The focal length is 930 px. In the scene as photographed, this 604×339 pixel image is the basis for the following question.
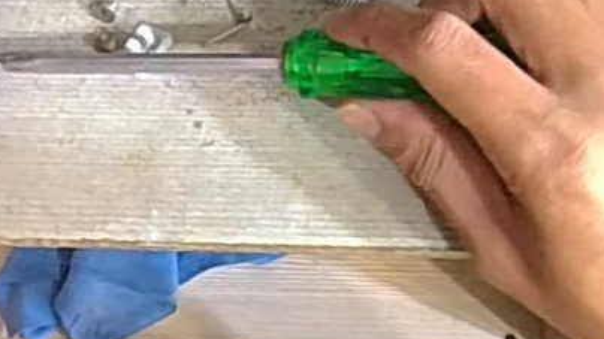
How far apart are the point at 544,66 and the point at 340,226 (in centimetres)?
8.8

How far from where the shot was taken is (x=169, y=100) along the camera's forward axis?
323 mm

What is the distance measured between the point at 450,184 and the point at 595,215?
0.05 meters

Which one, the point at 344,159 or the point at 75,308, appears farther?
the point at 75,308

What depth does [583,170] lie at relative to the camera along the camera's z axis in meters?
0.25

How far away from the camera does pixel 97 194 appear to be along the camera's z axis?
0.31 metres

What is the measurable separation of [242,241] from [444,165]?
0.234 feet

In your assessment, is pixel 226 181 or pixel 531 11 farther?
pixel 226 181

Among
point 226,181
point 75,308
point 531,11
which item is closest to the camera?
point 531,11

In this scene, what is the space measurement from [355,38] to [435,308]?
1.098ft

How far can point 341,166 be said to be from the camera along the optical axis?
31.8 centimetres

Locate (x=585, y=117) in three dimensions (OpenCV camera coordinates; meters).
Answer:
(0.074, -0.014, 0.250)

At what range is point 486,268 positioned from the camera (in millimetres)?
293

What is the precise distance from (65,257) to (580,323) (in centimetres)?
36.3

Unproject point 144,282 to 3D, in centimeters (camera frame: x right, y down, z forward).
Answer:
(-9.7, 7.0, 56.5)

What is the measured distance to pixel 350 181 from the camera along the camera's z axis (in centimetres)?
31.6

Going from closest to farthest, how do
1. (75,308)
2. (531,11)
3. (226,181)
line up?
(531,11)
(226,181)
(75,308)

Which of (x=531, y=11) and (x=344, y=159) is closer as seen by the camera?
(x=531, y=11)

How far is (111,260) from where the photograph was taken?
1.850ft

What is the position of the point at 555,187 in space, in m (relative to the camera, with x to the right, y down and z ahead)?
(0.066, 0.005, 0.249)

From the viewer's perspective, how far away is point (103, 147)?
0.32 meters

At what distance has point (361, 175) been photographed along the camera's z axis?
0.32 m
